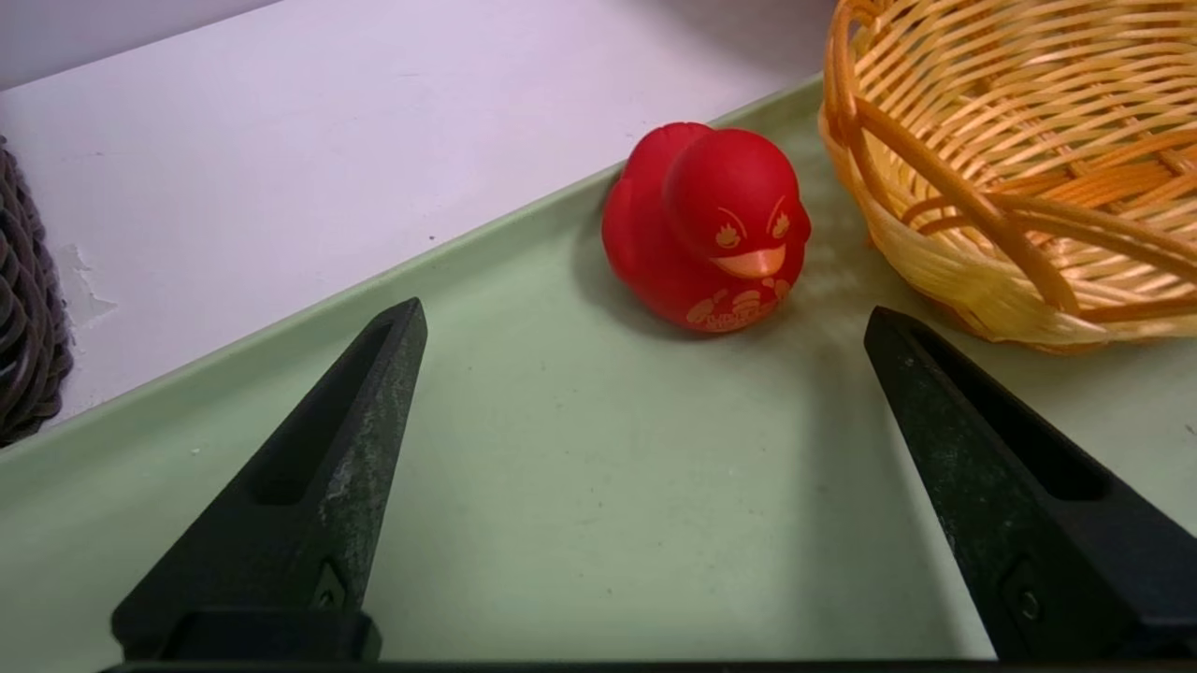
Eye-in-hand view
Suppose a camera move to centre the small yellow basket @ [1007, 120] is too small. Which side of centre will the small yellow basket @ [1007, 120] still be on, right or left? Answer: Right
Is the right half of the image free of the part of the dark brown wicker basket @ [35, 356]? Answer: Yes
